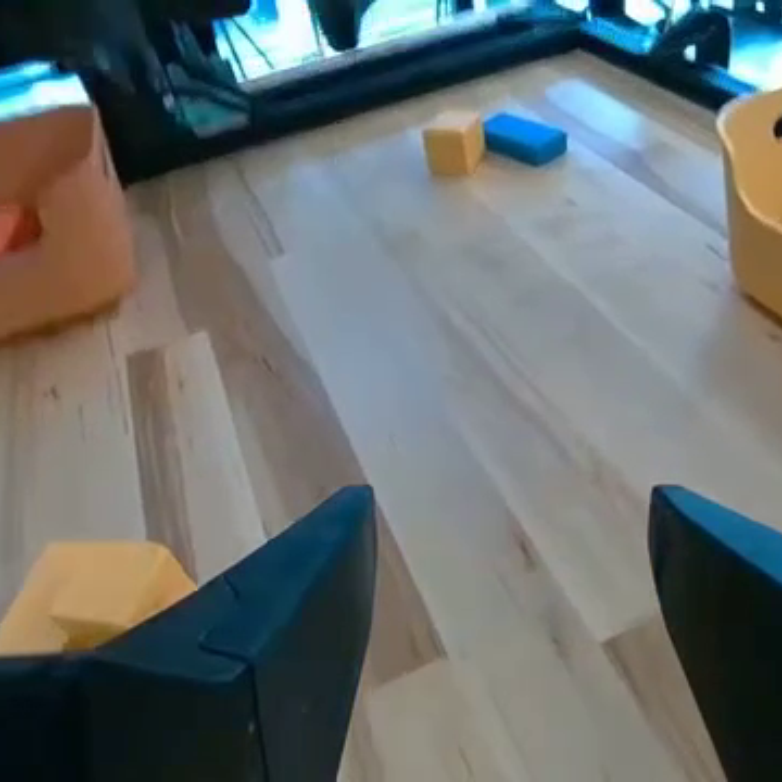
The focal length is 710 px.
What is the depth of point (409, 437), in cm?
30.0
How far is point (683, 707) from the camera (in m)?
0.205
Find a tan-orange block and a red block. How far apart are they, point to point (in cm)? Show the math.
Tan-orange block: pixel (452, 137), depth ≈ 45.8 cm
Red block: pixel (3, 229), depth ≈ 42.6 cm
Gap in the image plane ≈ 28.0 cm
Depth gap = 45.8 - 42.6 = 3.2 cm
Total distance = √(gap in the image plane² + depth gap²) = √(28.0² + 3.2²) = 28.2 cm
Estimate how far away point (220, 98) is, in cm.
55.1
